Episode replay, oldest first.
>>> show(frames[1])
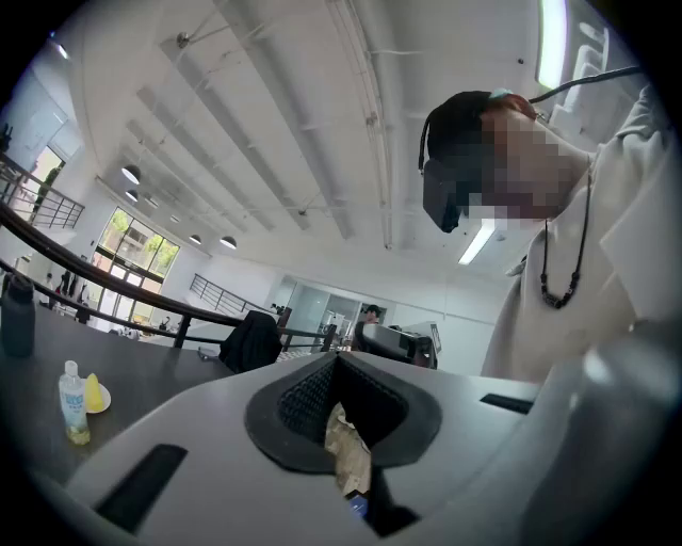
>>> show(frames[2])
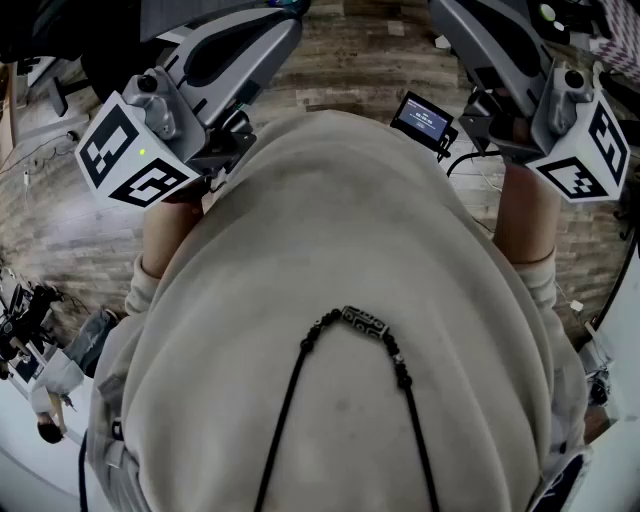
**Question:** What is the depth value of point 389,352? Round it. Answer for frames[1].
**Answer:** about 0.19 m

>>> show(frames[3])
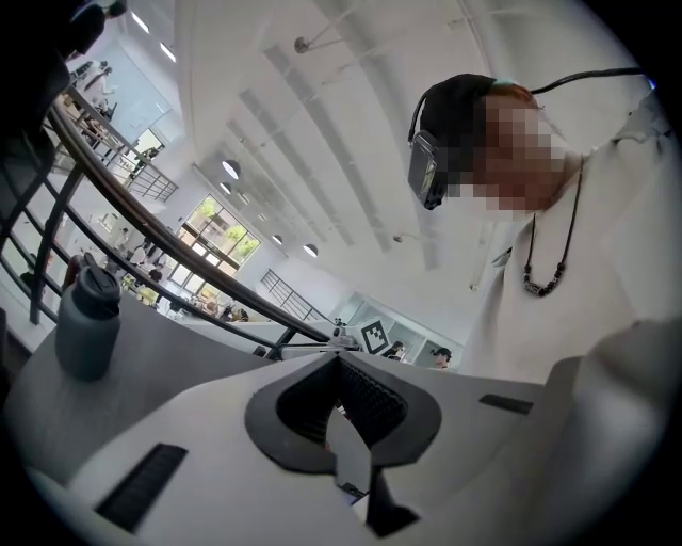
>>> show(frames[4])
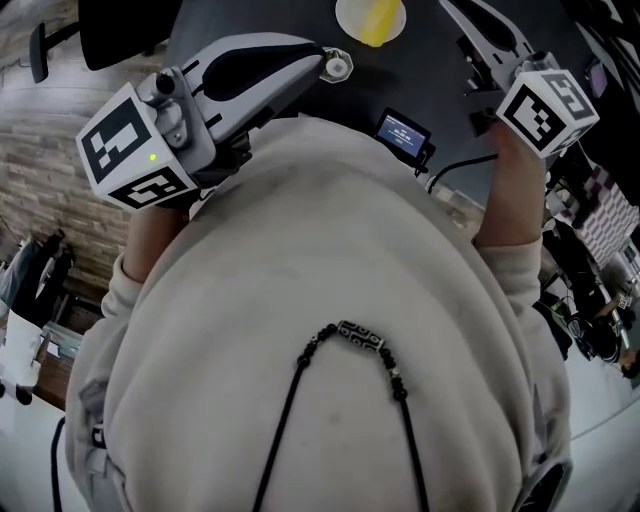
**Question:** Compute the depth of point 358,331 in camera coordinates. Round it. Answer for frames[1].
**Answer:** about 0.20 m

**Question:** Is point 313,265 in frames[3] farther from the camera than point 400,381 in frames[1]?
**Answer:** yes

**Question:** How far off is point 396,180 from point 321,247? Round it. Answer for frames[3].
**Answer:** about 3.89 m

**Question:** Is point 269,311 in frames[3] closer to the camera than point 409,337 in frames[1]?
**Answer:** no

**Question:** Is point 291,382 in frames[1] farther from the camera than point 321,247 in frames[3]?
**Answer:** no

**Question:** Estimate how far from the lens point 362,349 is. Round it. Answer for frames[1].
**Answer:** about 0.20 m

